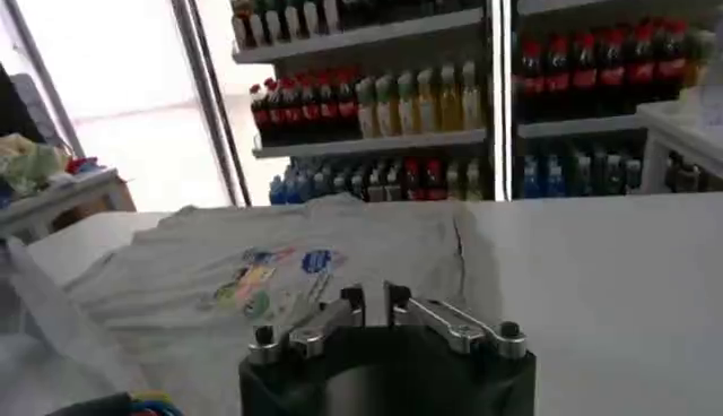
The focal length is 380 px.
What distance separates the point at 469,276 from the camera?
39.4 centimetres.
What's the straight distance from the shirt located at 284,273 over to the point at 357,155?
119.5 centimetres.
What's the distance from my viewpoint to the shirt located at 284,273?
45.9 centimetres.
